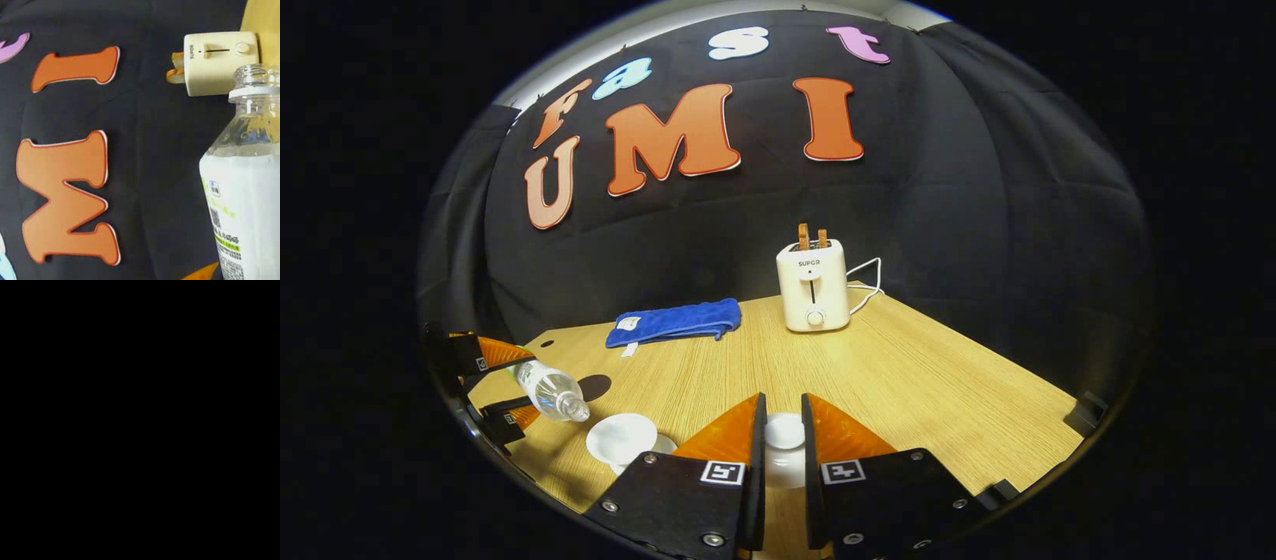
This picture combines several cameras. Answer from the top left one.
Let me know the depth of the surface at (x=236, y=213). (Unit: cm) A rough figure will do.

8 centimeters.

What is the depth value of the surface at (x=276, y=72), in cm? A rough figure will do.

Its depth is about 9 centimeters.

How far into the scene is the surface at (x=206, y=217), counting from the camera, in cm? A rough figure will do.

55 centimeters from the camera.

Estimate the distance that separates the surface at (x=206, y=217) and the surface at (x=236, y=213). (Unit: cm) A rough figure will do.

About 52 centimeters, straight-line.

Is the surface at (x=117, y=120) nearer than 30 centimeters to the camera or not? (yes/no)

No

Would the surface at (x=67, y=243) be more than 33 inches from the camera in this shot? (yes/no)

No

